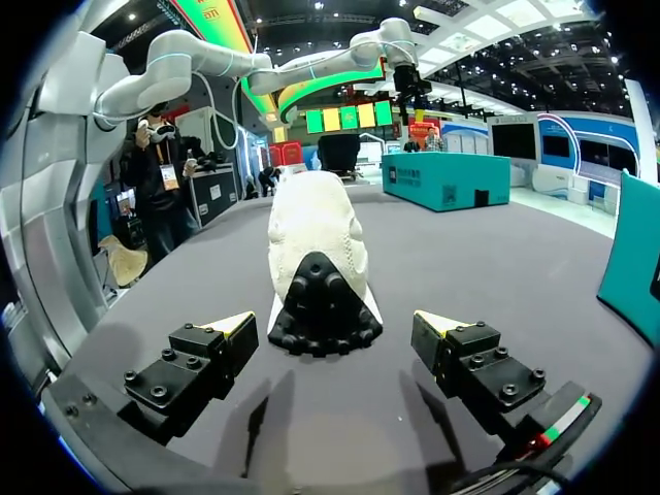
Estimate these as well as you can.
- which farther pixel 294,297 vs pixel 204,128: pixel 204,128
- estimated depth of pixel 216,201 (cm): 220
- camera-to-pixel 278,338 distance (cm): 15
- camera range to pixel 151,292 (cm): 23
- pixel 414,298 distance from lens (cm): 20
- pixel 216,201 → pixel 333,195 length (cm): 249
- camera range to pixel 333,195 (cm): 13
